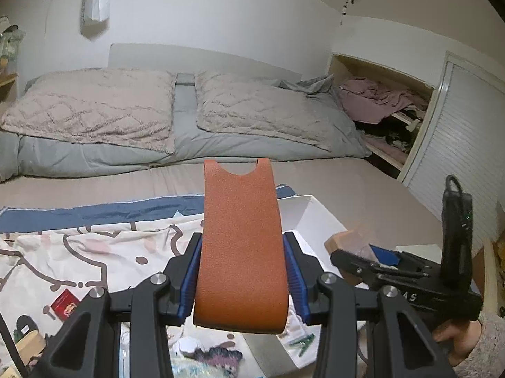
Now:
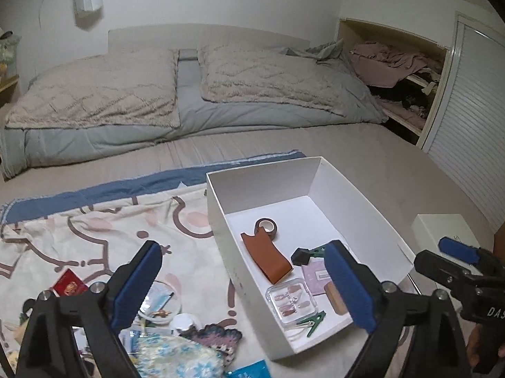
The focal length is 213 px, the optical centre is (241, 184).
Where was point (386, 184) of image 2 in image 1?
[367, 218]
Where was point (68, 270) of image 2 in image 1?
[66, 290]
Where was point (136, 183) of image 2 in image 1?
[134, 208]
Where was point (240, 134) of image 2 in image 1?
[231, 165]
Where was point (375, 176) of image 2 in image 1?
[357, 211]
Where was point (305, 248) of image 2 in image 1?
hidden
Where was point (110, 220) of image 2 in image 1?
[109, 244]
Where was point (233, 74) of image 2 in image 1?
[229, 105]
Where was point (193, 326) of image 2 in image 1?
[198, 348]
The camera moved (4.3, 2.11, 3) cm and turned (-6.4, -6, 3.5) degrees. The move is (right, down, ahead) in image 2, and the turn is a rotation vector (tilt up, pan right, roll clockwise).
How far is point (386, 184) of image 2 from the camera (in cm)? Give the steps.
In image 1: (367, 218)
Lens distortion: too large to triangulate
Depth by eye ≈ 59.7 cm
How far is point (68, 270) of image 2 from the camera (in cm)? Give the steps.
In image 1: (66, 290)
Lens distortion: too large to triangulate
Depth by eye ≈ 27.0 cm
